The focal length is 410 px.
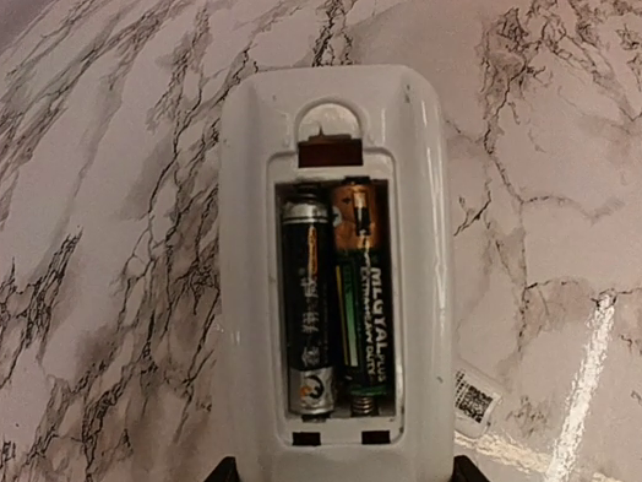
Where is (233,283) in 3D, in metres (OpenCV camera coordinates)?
(-0.018, 0.008, 0.081)

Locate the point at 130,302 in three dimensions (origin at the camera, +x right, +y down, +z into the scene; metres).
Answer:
(-0.091, 0.028, 0.181)

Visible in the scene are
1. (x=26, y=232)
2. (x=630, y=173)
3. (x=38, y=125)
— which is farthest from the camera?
(x=38, y=125)

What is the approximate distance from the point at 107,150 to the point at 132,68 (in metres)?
0.07

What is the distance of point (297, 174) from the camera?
0.272 ft

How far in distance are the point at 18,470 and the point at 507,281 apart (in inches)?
10.10

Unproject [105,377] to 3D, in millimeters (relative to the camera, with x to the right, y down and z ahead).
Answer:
(-101, 61, 167)

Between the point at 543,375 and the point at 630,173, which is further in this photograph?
the point at 630,173

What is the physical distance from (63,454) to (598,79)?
1.162 ft

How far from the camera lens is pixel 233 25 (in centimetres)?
25.9

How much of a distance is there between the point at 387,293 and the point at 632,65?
25.6 cm

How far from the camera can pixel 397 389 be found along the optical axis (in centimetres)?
7.7

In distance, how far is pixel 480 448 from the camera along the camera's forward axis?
13.2 cm

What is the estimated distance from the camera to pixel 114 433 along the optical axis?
156mm

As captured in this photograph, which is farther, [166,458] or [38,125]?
[38,125]

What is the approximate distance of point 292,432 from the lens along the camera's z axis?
0.253 ft

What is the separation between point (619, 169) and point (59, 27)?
0.48 m

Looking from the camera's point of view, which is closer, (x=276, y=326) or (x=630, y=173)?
(x=276, y=326)

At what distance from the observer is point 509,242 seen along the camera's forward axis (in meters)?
0.17

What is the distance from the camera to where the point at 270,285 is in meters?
0.08

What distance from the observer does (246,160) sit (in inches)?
3.31

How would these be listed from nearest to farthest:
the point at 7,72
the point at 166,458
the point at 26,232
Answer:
the point at 166,458 → the point at 26,232 → the point at 7,72

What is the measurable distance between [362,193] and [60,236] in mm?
202
